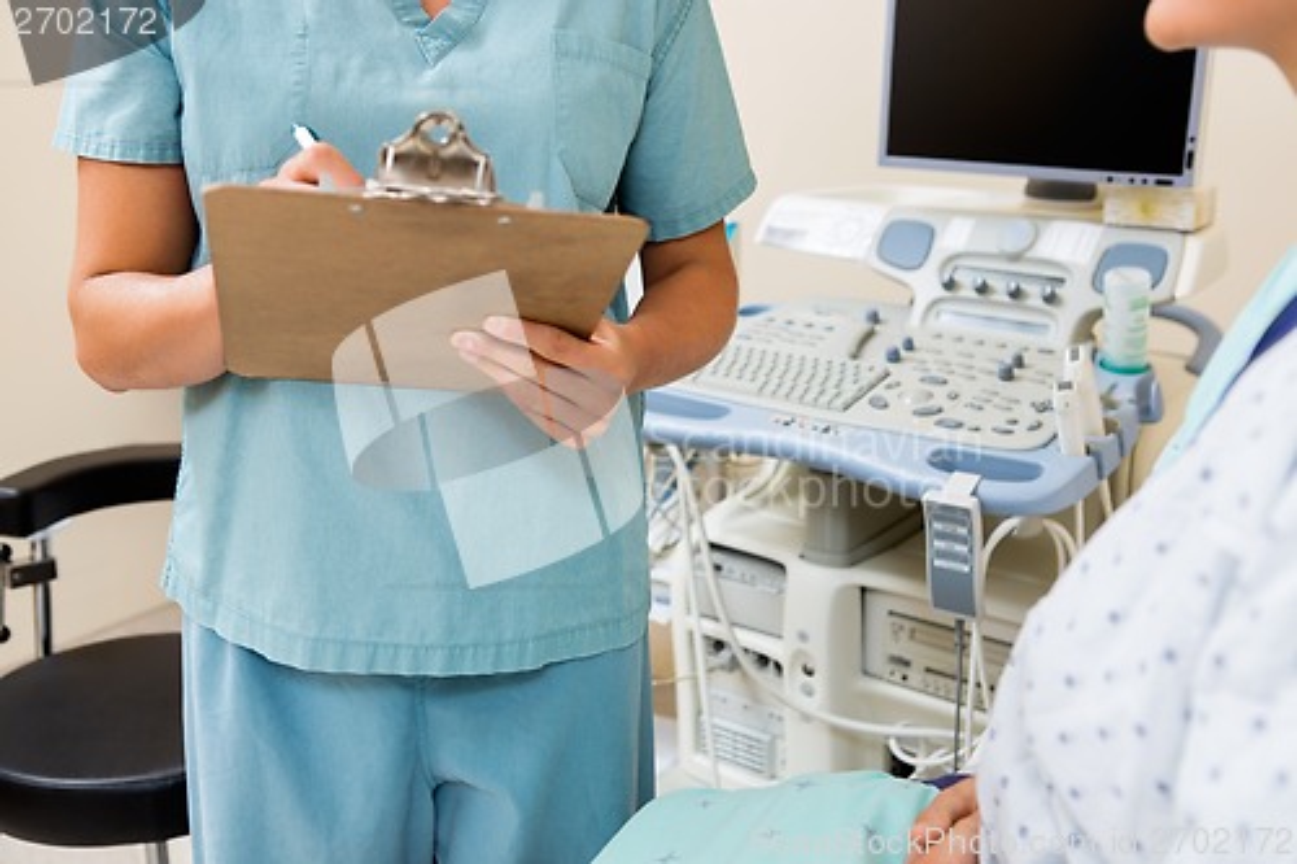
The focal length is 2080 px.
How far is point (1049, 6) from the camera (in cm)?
250.2
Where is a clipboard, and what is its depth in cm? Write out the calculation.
Position in the image: (400, 268)
Endpoints: (219, 284), (644, 237)
Size in the image = sqrt((644 - 219)^2 + (284 - 237)^2) = 428 px
True size ≈ 29.8 cm
Depth = focal length * true size / size in the image = 2080 * 29.8 / 428 = 144.8 cm
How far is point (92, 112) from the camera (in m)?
1.620
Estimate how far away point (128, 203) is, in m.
1.644
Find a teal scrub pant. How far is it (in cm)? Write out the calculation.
Position in the image: (413, 761)
Endpoints: (190, 761), (652, 761)
Size in the image = 652 - 190 = 462 px
True size ≈ 38.8 cm
Depth = focal length * true size / size in the image = 2080 * 38.8 / 462 = 174.7 cm
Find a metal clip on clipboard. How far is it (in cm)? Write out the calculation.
Position in the image: (434, 164)
Endpoints: (380, 159), (494, 172)
Size in the image = sqrt((494 - 380)^2 + (172 - 159)^2) = 115 px
True size ≈ 7.7 cm
Depth = focal length * true size / size in the image = 2080 * 7.7 / 115 = 139.3 cm
